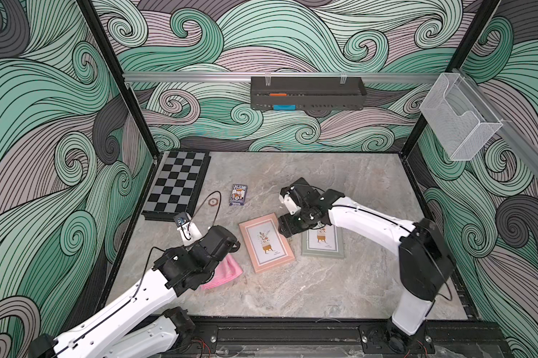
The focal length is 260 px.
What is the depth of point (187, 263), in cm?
51.4
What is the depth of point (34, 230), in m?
0.631
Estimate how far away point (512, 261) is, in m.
0.738
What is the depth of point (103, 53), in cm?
88.9
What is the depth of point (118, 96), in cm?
98.5
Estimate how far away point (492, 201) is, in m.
0.801
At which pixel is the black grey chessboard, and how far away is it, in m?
(179, 173), 1.110 m
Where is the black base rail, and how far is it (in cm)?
(206, 336), 74.6 cm
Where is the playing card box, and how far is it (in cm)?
(237, 197), 105.1 cm
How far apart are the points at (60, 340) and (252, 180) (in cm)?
80.3
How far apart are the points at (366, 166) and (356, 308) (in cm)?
61.2
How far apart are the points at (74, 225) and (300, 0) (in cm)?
93.9
